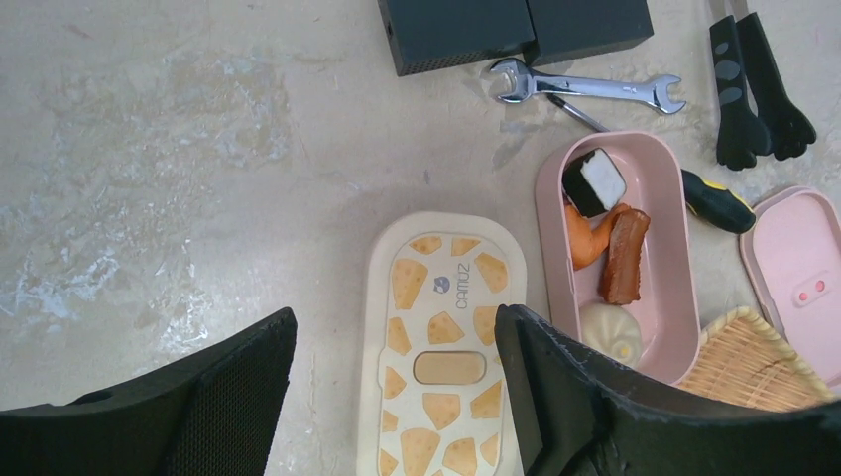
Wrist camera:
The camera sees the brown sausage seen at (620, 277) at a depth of 32 cm.
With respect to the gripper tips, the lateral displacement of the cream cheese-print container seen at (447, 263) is 2 cm right.
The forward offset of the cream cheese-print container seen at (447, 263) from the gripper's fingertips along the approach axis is 8 cm.
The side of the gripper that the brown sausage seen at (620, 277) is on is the right.
